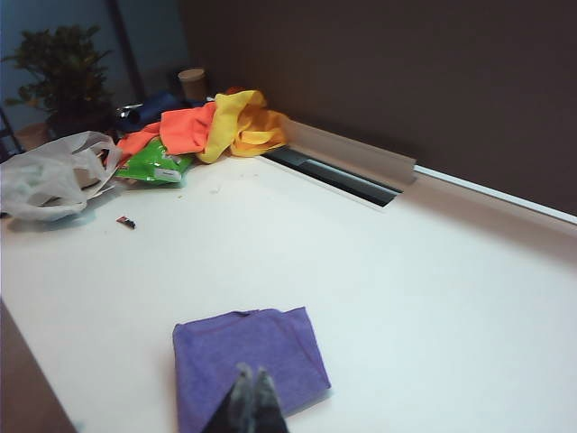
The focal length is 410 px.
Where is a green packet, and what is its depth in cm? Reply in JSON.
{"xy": [155, 167], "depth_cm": 87.2}
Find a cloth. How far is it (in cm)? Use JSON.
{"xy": [273, 340], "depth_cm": 53.3}
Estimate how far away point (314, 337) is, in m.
0.538
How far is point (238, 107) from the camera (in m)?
0.951
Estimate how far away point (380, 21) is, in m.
0.701
